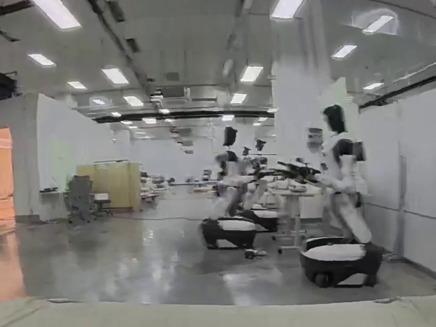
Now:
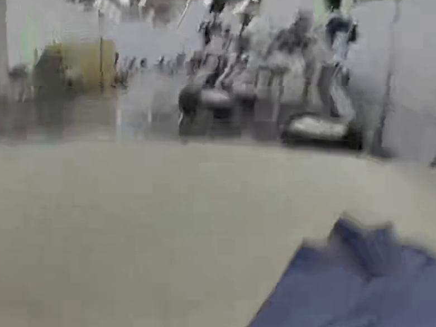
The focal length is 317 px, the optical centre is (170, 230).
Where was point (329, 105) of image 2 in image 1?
[345, 228]
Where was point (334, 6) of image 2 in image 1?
[339, 129]
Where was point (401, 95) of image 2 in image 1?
[415, 201]
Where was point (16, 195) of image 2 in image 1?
out of view
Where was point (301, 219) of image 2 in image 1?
out of view
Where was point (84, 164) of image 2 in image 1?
out of view
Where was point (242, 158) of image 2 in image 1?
out of view
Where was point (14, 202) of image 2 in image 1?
out of view
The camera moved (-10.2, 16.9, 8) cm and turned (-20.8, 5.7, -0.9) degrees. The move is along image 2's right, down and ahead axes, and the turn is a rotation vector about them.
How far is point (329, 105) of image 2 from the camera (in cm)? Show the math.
In image 1: (345, 228)
Lens distortion: too large to triangulate
Depth by eye ≈ 242.3 cm
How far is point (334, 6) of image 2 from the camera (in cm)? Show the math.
In image 1: (339, 129)
Lens distortion: too large to triangulate
Depth by eye ≈ 195.8 cm
